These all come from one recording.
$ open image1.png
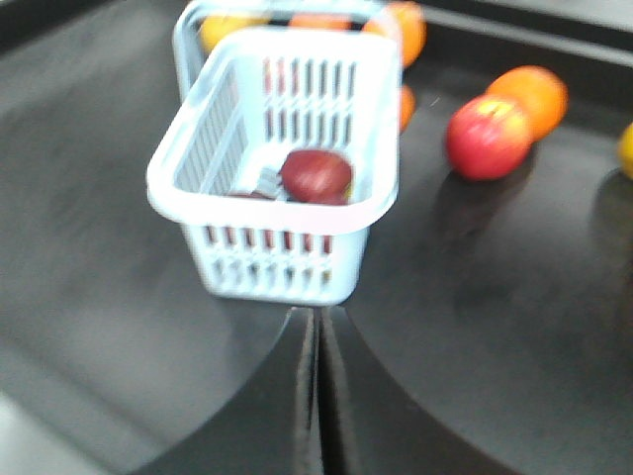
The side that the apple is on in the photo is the right.
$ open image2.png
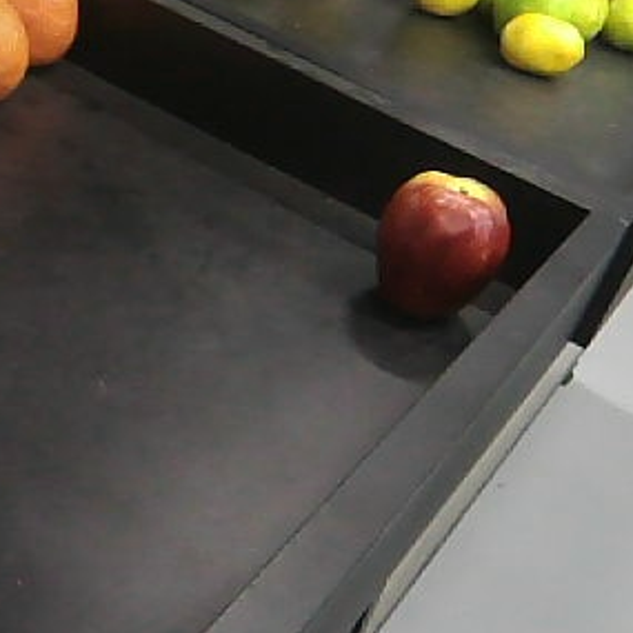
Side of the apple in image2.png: right.
